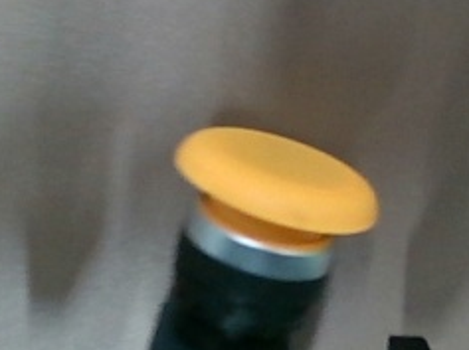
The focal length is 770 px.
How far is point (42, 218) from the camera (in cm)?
17.0
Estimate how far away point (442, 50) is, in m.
0.159
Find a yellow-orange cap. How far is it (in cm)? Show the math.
Position in the image: (272, 178)
Edge pixels: (178, 147), (377, 213)
Size in the image = √((377 - 178)² + (213 - 147)²) = 210 px
True size ≈ 3.9 cm
Depth = focal length · true size / size in the image = 770 · 3.9 / 210 = 14.3 cm
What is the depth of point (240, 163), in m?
0.139
